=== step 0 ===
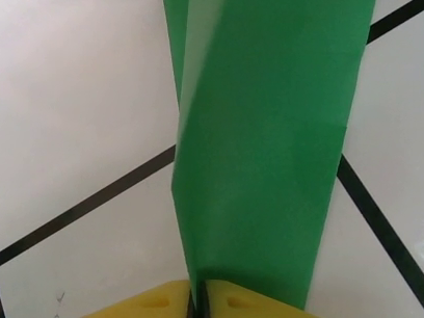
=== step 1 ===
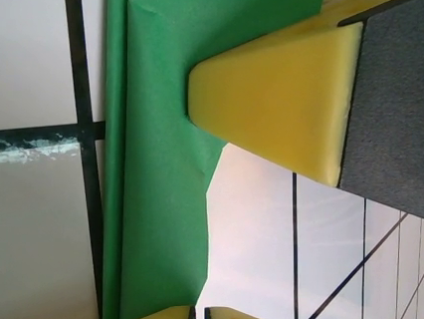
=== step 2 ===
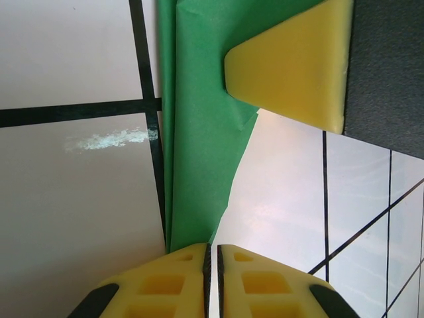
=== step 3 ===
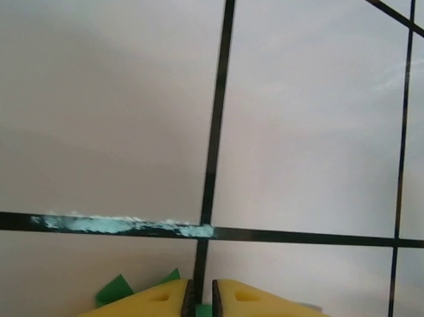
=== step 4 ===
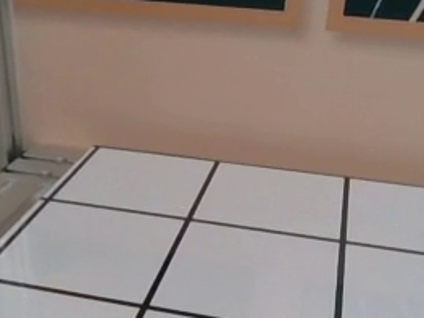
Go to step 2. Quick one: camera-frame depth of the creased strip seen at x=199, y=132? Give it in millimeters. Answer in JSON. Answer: {"value_mm": 86}
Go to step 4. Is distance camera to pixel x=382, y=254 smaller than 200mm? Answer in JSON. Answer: {"value": false}
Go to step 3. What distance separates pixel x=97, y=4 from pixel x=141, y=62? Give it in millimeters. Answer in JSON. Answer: {"value_mm": 17}
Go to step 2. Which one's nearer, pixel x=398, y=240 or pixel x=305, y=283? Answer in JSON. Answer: {"value": "pixel x=305, y=283"}
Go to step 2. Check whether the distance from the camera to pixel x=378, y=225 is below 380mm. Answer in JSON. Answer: {"value": true}
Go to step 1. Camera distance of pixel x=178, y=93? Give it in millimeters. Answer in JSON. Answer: {"value_mm": 95}
